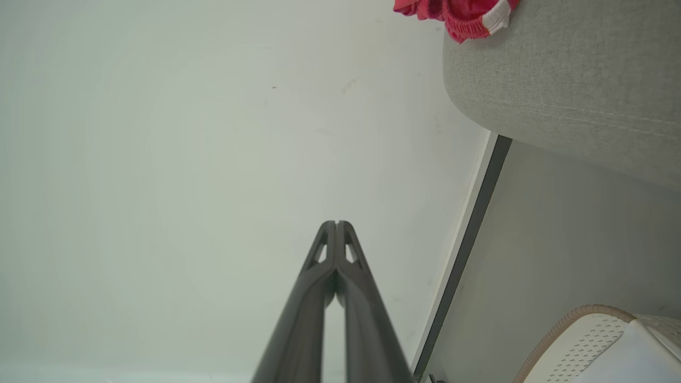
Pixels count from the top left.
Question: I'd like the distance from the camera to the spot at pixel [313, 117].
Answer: About 59.8 cm.

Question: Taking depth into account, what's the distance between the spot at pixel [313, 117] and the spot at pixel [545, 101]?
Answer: It comes to 47.8 cm.

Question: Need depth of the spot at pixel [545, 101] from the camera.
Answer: The depth is 19.5 cm.

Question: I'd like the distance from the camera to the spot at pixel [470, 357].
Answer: Maybe 78.1 cm.

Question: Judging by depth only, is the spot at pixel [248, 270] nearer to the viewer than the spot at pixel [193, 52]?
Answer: no

